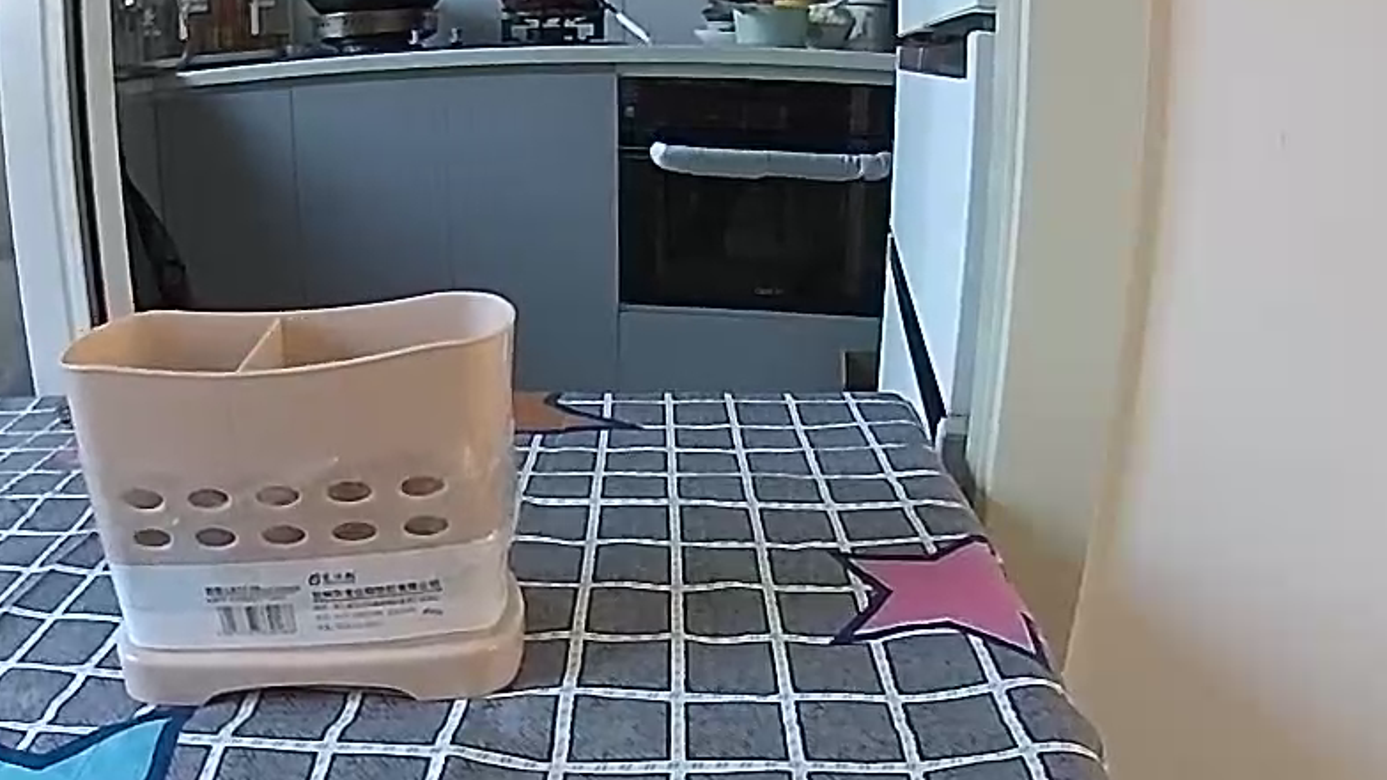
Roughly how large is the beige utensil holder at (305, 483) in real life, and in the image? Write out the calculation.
Physical size ≈ 13.7 cm
Edges: (288, 312), (299, 682)
Size in the image = √((299 - 288)² + (682 - 312)²) = 370 px
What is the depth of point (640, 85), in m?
1.935
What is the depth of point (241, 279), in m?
2.241
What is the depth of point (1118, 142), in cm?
49.7
